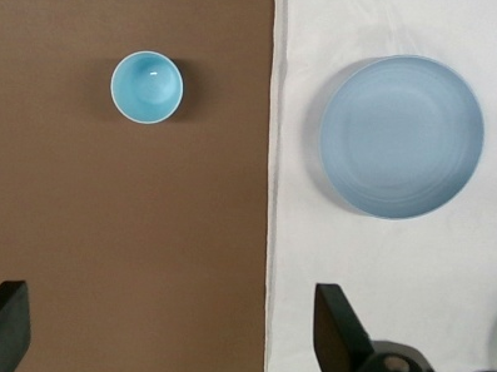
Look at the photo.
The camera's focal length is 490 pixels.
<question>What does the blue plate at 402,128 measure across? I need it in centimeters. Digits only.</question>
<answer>19.8</answer>
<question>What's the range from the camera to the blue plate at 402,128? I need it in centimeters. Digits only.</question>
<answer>58.6</answer>
